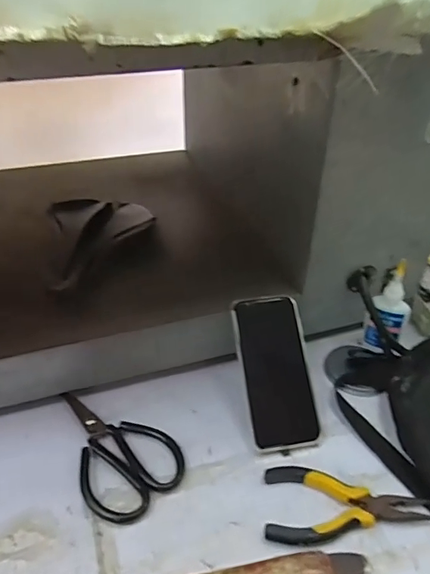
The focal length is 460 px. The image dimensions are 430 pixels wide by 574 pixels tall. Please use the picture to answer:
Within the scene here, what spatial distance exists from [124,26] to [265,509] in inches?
16.07

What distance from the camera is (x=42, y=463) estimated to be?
466 mm

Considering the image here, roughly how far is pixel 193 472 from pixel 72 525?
12.1 cm

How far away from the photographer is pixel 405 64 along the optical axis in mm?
412

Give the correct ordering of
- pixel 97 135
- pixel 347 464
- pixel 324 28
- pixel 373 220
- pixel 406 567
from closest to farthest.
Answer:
1. pixel 324 28
2. pixel 406 567
3. pixel 347 464
4. pixel 373 220
5. pixel 97 135

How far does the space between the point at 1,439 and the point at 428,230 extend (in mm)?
543

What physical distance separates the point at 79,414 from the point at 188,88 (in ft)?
2.048

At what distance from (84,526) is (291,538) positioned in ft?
0.610

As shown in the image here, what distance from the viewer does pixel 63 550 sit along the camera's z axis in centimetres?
40.3

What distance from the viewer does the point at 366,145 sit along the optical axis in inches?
17.99

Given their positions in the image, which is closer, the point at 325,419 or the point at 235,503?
the point at 235,503

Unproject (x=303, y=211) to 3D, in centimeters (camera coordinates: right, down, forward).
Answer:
(9.9, -8.4, 51.2)

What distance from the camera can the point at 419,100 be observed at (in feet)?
1.461

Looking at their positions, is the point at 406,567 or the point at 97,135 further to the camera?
the point at 97,135

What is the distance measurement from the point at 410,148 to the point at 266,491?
0.377 metres

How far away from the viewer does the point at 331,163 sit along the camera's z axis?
457 mm

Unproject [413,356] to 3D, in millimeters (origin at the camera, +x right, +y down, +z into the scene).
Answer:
(234, 82, 543)

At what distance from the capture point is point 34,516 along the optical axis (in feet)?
1.403

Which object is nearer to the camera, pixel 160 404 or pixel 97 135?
pixel 160 404

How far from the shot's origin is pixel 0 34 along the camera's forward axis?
0.257 meters

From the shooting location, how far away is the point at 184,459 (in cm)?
47.2

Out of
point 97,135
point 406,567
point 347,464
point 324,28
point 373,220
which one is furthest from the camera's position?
point 97,135

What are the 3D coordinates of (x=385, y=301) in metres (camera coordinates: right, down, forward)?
(0.208, 0.017, 0.560)
